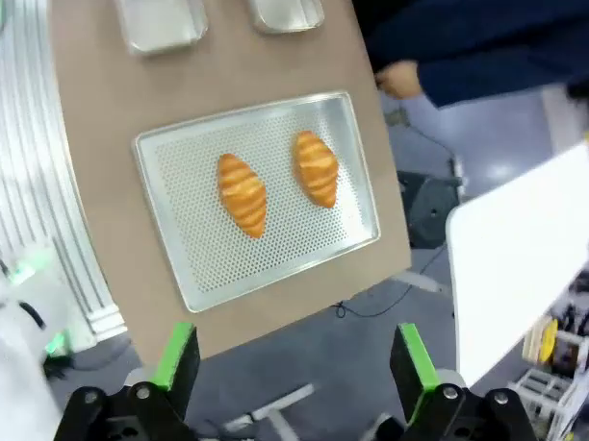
> Find the distance between the spot at pixel (160, 212) and the camera. Report lengths in cm. Use a full sentence.
The camera is separated from the spot at pixel (160, 212) by 53.4 centimeters.
> The spot at pixel (367, 315) — depth? Report lengths in cm. Use a full sentence.
Judging by eye, the spot at pixel (367, 315) is 181.4 centimeters from the camera.
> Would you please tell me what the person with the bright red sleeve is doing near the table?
The visible sleeve near the table is actually dark blue, not bright red, and the person's hand is by the table's edge.
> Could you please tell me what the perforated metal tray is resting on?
The perforated metal tray is resting on a brown table.
> What distance is the spot at pixel (388, 355) from the camera at? Report lengths in cm. Use a full sentence.
The camera depth at the spot at pixel (388, 355) is 192.1 centimeters.
> Depth estimate for the tray @ (210, 271), please. Report lengths in cm. Use a full sentence.
The camera depth at the tray @ (210, 271) is 57.5 centimeters.
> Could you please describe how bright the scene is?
Brightly lit.
